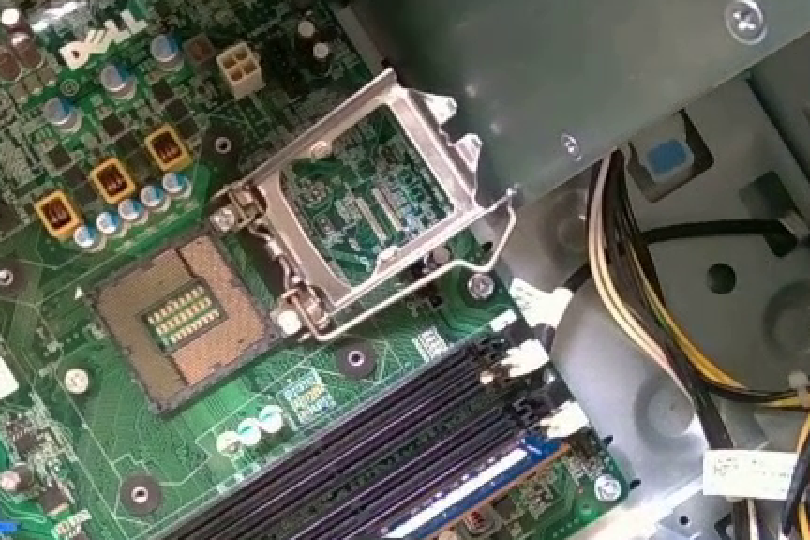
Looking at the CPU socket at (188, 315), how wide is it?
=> 4.0 cm
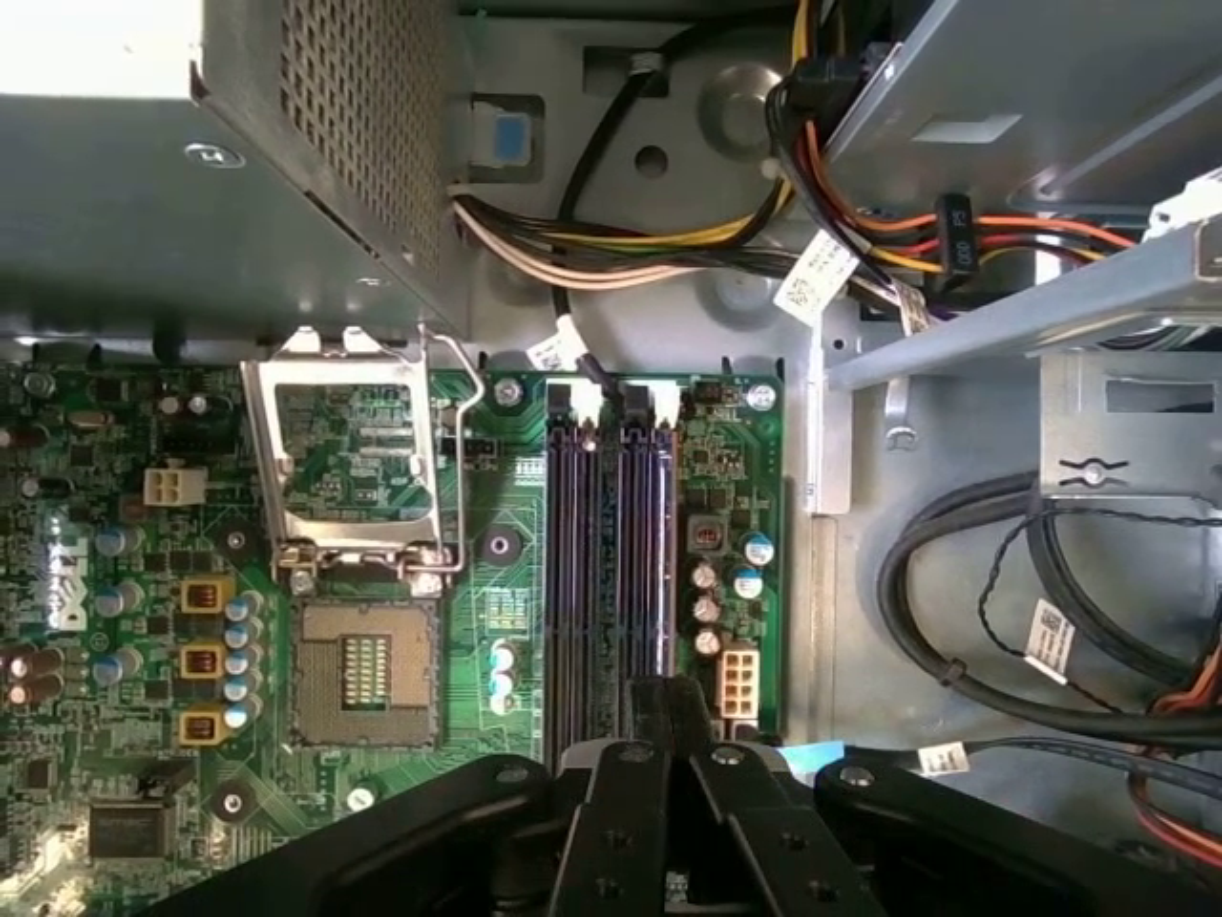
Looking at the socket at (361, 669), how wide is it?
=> 4.0 cm
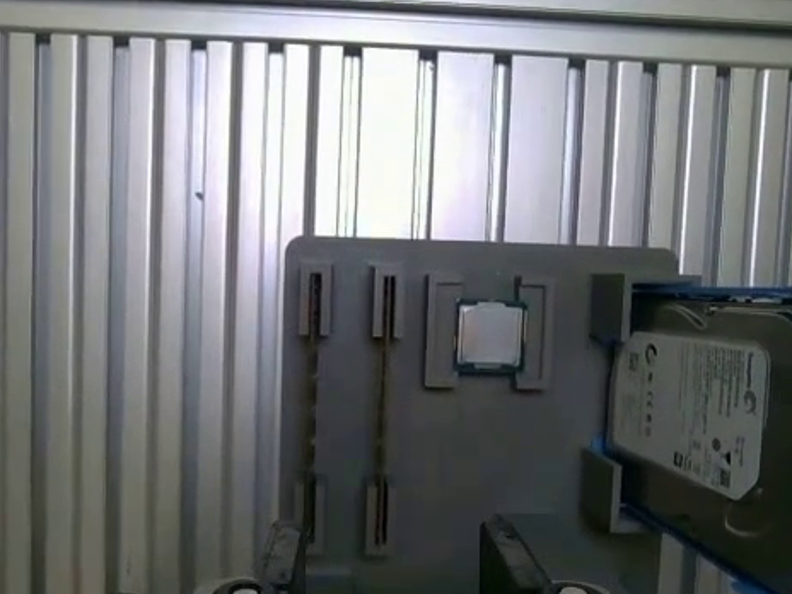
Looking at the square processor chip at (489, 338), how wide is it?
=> 3.2 cm
